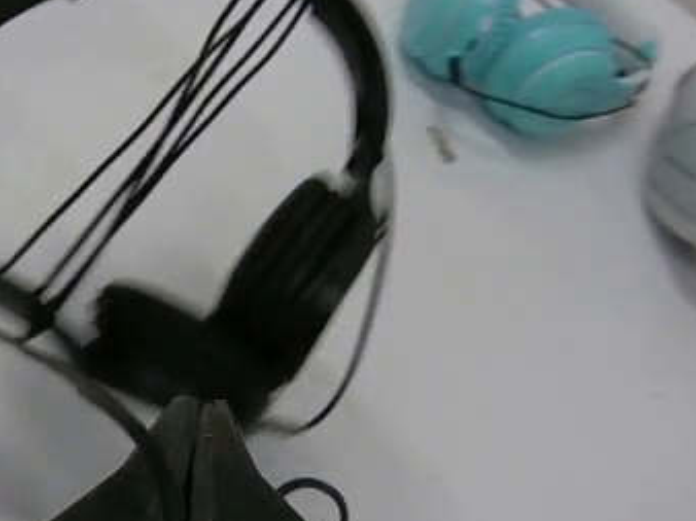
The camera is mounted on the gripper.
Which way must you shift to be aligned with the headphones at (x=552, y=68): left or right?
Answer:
From what I can see, right.
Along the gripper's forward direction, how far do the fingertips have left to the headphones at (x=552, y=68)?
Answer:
Around 0.357 m forward.
